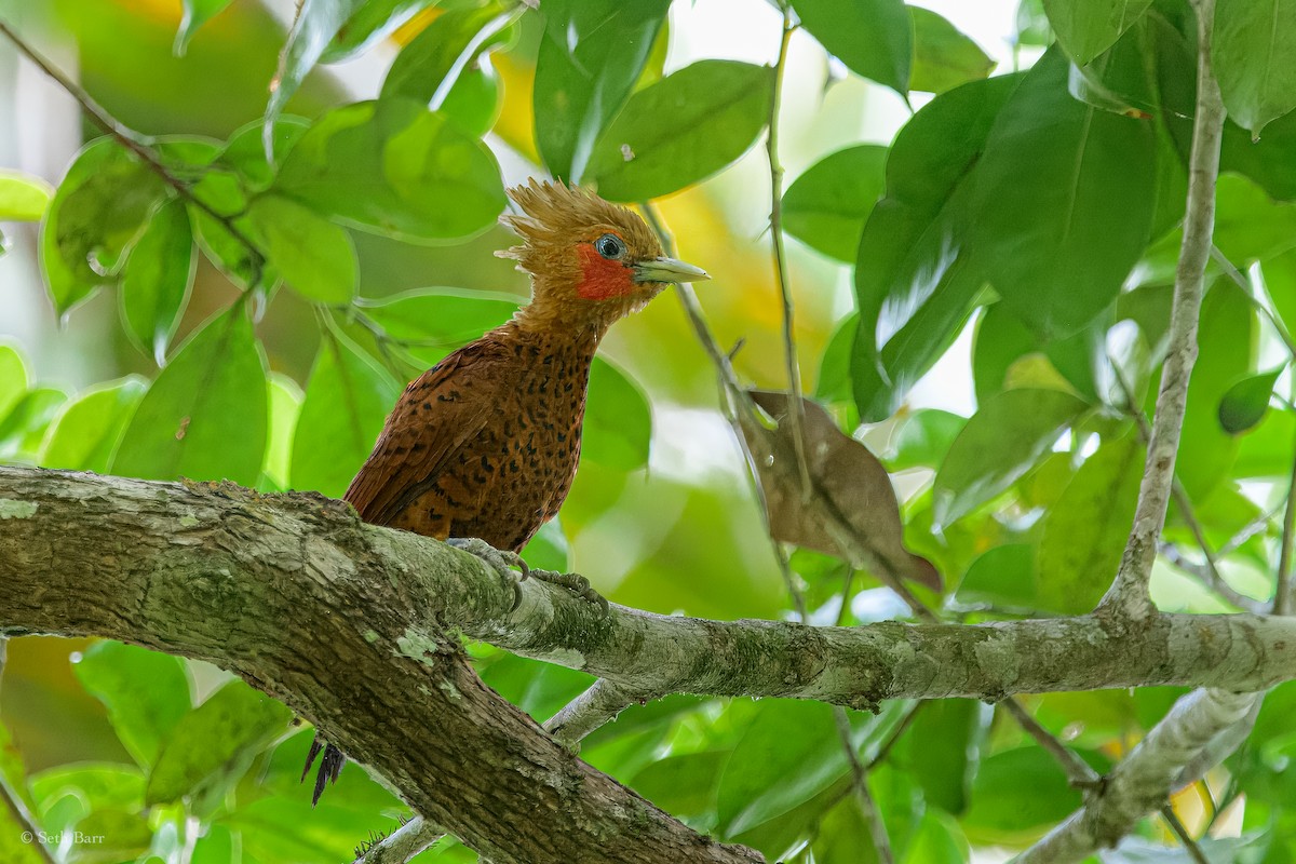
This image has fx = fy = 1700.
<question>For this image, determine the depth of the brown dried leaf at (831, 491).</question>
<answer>57 centimetres</answer>
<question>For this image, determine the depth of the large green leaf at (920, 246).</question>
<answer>52 centimetres</answer>
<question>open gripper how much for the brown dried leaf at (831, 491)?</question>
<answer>4 centimetres</answer>
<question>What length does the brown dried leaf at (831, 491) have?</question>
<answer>9 centimetres</answer>
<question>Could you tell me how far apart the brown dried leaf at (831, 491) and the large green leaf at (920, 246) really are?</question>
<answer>9 centimetres</answer>
